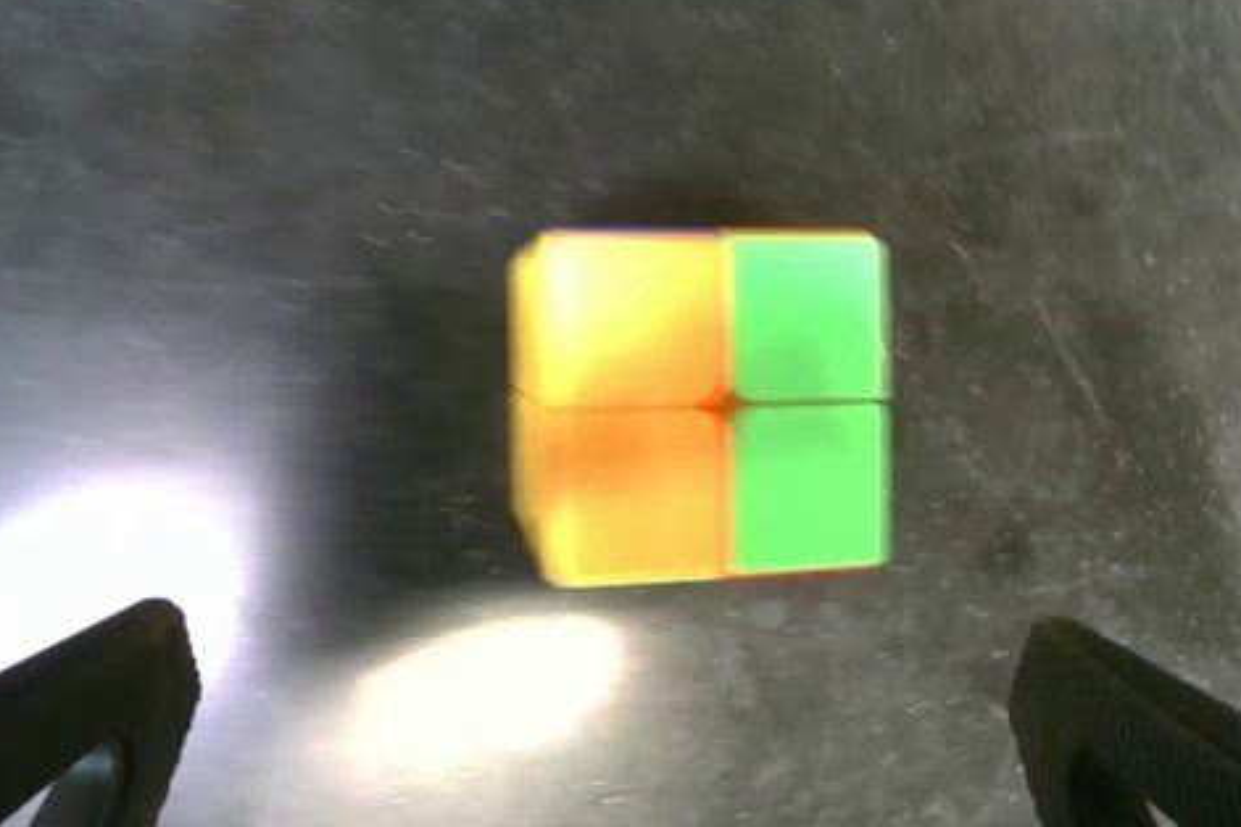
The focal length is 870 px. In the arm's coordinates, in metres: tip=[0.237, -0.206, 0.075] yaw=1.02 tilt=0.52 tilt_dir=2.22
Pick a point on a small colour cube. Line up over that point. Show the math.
Small colour cube: at (707, 409)
Spot straight below the gripper: (574, 575)
Error right in the picture ≈ 0.018 m
Error up in the picture ≈ 0.024 m
Picture right, in the arm's axes = (cos(yaw), sin(yaw)) = (cos(1.02), sin(1.02)) = (0.523, 0.852)
Picture up, in the arm's axes = (-sin(yaw), cos(yaw)) = (-0.852, 0.523)
Move = error right × picture right + error up × picture up = 0.018 × (0.523, 0.852) + 0.024 × (-0.852, 0.523) = (-0.011, 0.028) m
New position = tip + move = (0.237, -0.206) + (-0.011, 0.028) = (0.226, -0.178) m
Distance to move = √((-0.011)² + 0.028²) = 0.030 m
Lined up to begin with (within 0.02 m)? 0.030 ≥ 0.02, so no
